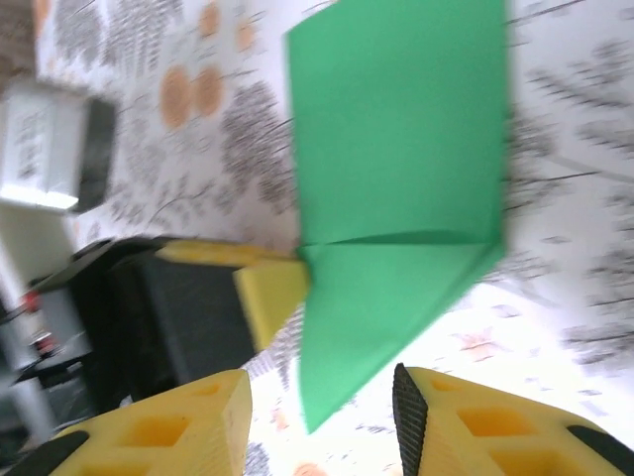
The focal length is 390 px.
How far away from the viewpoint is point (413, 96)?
13.9 cm

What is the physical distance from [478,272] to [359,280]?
0.049 m

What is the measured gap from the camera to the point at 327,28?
16.3cm

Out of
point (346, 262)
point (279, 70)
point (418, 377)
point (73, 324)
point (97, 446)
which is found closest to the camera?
point (97, 446)

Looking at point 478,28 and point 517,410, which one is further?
point 478,28

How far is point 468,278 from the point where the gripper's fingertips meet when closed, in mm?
65

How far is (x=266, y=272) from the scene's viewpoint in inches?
6.11

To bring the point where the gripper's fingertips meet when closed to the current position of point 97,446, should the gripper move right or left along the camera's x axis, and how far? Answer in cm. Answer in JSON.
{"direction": "left", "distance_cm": 3.5}

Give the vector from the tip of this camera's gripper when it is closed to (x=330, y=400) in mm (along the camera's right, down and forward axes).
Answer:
(4, 39, 85)

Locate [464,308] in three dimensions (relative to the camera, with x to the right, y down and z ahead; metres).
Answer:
(0.050, 0.025, 0.133)

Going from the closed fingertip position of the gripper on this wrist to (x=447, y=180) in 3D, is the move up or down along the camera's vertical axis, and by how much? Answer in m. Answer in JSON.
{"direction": "up", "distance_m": 0.055}

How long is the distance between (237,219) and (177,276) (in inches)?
3.24

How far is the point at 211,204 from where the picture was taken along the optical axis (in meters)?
0.236

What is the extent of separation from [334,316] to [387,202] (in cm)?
5.7

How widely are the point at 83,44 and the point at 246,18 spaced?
259 mm

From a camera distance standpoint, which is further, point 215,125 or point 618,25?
point 215,125

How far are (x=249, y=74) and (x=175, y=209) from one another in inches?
4.39

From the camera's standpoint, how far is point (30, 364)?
4.61 inches

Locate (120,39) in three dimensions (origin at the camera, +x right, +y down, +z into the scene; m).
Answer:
(-0.161, -0.160, 0.308)

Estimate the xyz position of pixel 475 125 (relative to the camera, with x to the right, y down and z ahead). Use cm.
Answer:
(5.1, -3.7, 12.6)

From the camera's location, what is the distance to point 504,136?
0.393 feet

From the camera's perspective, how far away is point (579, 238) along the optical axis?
4.28 inches

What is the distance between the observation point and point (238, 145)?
0.213 meters

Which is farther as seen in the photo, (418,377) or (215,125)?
(215,125)

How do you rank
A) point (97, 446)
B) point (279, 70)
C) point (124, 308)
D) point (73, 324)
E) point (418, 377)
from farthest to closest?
point (279, 70) > point (124, 308) > point (73, 324) > point (418, 377) > point (97, 446)

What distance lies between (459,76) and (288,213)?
0.097 metres

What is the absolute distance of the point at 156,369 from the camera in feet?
0.496
